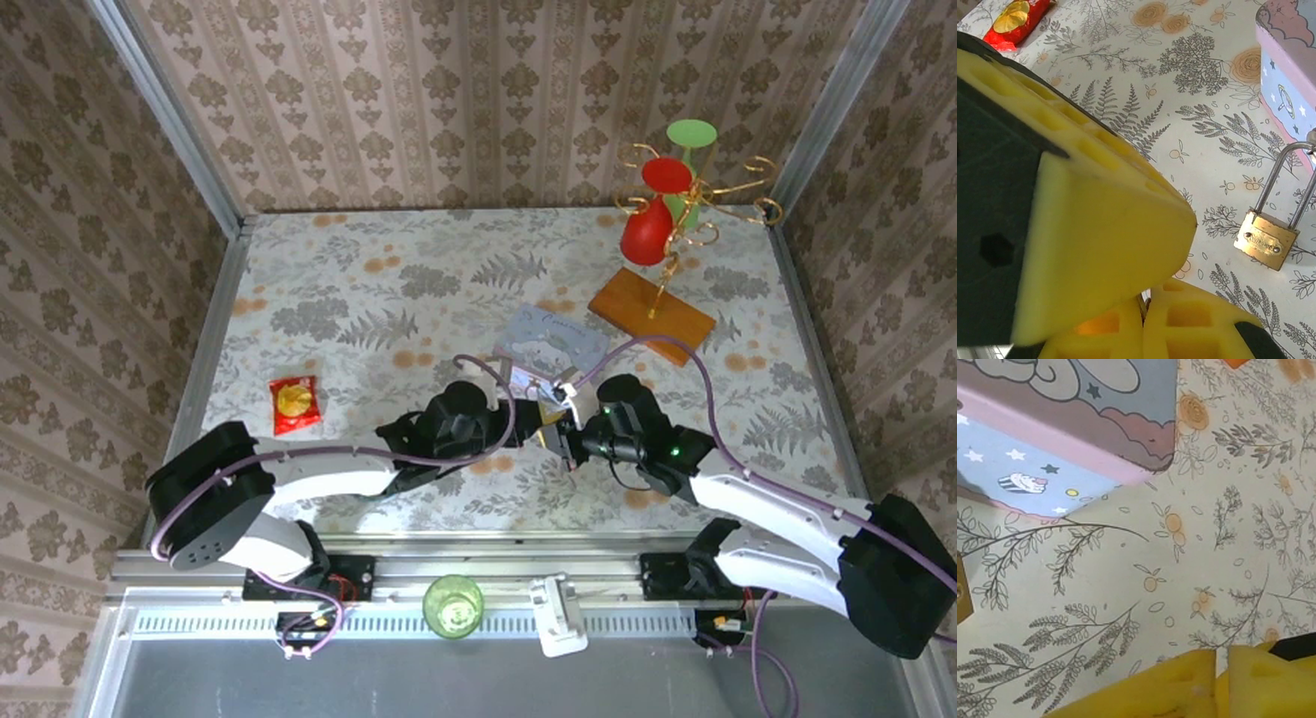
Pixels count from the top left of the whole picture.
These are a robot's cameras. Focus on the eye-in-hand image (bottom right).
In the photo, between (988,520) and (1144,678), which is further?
(988,520)

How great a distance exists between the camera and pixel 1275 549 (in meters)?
0.346

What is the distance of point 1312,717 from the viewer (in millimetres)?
71

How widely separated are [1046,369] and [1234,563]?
193 millimetres

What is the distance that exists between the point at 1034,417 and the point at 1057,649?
0.359 ft

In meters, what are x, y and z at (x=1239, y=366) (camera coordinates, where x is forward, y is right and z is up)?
(0.369, 0.081, 0.137)

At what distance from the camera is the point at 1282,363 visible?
17.20 inches

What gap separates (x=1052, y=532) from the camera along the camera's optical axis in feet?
0.766

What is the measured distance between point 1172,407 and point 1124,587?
0.099 metres

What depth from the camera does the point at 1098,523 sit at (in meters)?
0.251

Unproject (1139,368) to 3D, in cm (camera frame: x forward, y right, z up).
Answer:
(18.6, 0.1, 6.6)

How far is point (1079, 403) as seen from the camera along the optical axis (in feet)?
0.537

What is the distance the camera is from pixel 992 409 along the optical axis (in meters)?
0.146

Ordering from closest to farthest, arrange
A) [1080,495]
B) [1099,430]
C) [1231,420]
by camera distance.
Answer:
[1099,430], [1080,495], [1231,420]

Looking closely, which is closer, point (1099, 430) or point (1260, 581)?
point (1099, 430)

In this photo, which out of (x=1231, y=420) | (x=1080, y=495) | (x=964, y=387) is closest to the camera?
(x=964, y=387)

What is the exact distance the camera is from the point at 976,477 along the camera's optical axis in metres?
0.194

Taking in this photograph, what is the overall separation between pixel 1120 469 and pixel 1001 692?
9.9 centimetres

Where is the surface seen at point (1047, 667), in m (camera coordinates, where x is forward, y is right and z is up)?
(0.216, -0.036, -0.053)

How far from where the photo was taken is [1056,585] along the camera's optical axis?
0.748ft

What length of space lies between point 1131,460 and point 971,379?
0.188 ft

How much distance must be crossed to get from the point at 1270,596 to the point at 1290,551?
0.050 metres

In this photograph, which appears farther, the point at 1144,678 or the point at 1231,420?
the point at 1231,420
